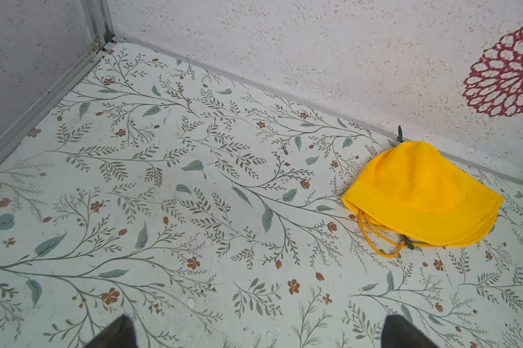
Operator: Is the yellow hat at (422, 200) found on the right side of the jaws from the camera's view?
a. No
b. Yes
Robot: b. Yes
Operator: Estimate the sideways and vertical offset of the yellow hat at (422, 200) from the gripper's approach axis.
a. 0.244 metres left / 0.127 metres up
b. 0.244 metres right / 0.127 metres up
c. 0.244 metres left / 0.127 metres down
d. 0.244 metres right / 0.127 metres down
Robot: d. 0.244 metres right / 0.127 metres down
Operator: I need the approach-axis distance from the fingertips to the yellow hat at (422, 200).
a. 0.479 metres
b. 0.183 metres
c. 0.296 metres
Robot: c. 0.296 metres
